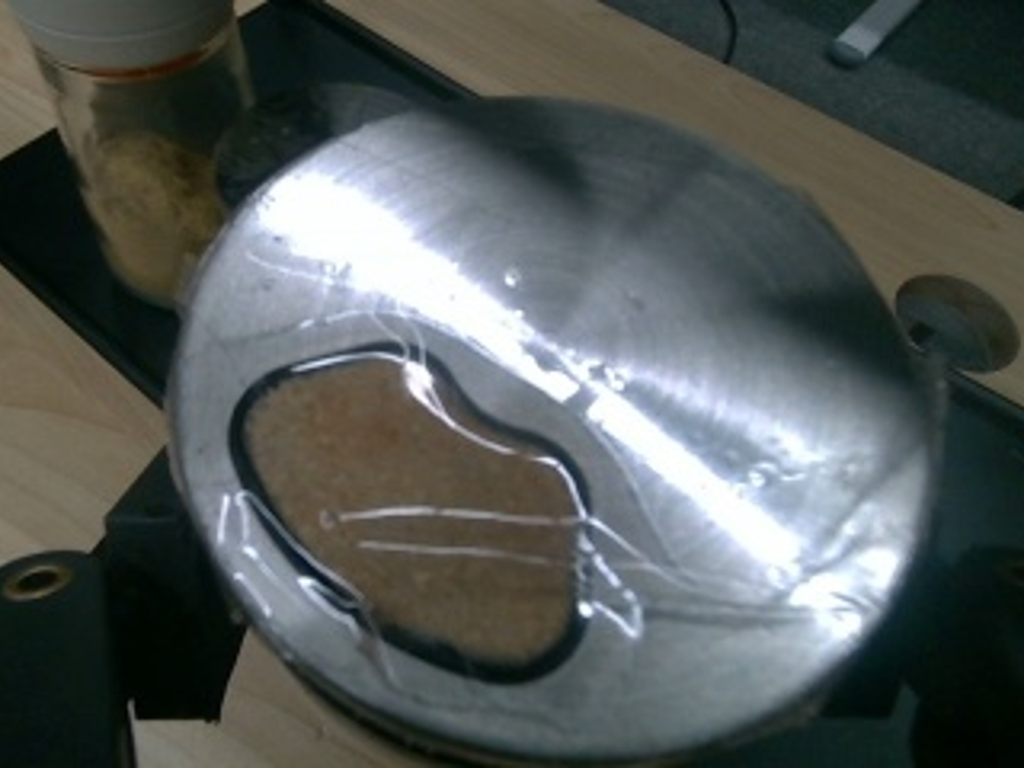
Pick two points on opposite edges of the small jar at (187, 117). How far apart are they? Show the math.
Real size ~ 5.6 cm
Opposite edges: (75, 159), (252, 94)
Apparent size = sqrt((252 - 75)**2 + (159 - 94)**2) = 189 px
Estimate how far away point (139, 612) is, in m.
0.076
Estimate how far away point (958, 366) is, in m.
0.277
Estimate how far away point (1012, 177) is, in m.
1.354
